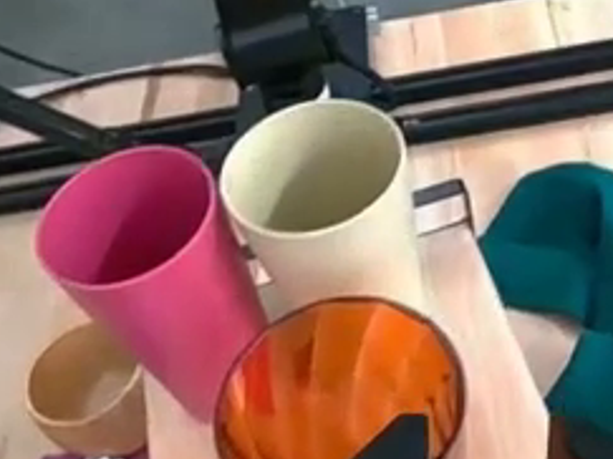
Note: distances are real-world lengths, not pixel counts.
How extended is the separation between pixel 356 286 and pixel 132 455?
30.8 cm

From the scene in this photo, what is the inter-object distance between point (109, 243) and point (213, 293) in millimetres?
68

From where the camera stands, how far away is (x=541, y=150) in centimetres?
68.9

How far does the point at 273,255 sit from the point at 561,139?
0.433 metres

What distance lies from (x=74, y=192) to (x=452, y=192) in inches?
7.70

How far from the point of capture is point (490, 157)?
698 millimetres

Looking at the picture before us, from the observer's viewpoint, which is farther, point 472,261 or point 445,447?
point 472,261

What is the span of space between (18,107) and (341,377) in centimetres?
50.3

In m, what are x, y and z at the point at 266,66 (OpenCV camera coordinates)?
(-0.028, -0.124, 0.656)

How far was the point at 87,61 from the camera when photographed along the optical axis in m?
2.444

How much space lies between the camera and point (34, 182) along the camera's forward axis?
2.669 feet

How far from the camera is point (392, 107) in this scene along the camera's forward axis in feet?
2.485

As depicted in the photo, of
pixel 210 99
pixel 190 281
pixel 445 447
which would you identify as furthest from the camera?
pixel 210 99

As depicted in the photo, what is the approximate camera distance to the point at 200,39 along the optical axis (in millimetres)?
2372

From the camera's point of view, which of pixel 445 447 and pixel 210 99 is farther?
pixel 210 99

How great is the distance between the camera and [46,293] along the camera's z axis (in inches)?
28.77

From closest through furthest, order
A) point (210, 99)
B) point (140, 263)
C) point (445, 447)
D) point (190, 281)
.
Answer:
point (445, 447) → point (190, 281) → point (140, 263) → point (210, 99)

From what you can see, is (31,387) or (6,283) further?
(6,283)

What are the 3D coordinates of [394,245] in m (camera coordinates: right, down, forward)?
(0.038, 0.007, 0.342)

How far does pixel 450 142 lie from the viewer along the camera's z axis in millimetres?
724

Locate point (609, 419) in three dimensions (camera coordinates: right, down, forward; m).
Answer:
(0.186, 0.116, 0.473)

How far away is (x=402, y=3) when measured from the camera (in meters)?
2.307

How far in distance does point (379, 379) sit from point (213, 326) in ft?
0.275
